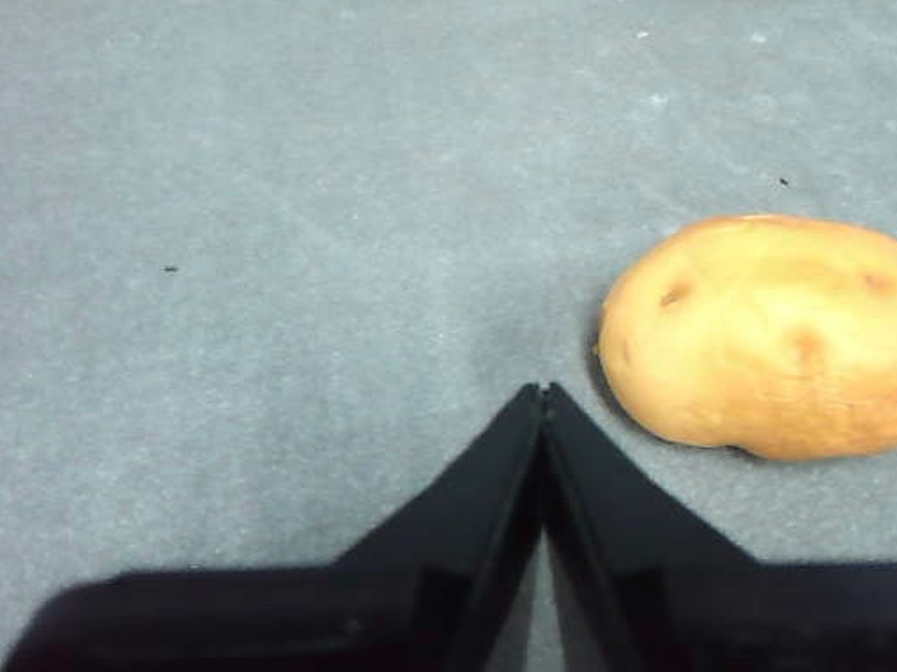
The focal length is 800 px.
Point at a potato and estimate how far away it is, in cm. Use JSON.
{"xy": [789, 336], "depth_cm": 18.8}
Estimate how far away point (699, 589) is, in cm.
5.5
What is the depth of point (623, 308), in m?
0.21
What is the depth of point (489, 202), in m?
0.29
